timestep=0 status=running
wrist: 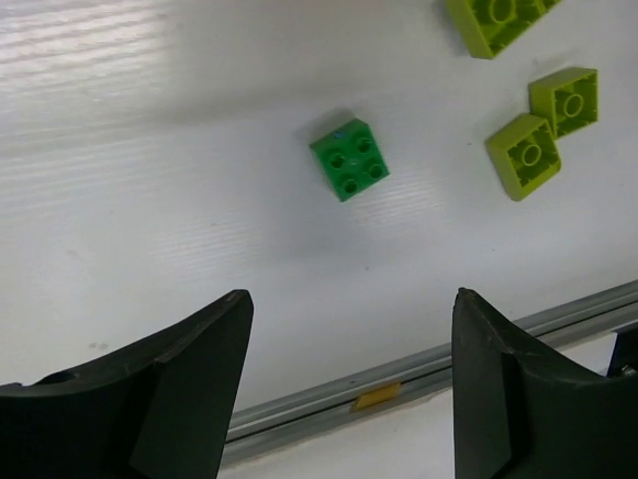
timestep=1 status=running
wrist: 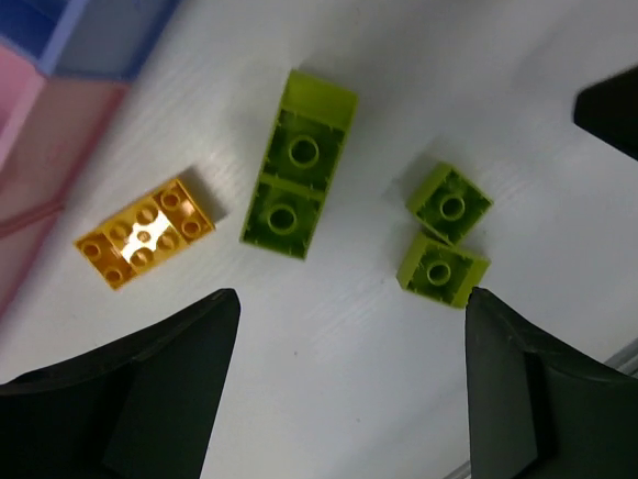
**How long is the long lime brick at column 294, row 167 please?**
7.9 centimetres

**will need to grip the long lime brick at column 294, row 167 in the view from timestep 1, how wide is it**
3.1 centimetres

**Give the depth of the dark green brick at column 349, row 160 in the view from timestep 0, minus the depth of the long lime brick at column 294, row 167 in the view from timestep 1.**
3.5 centimetres

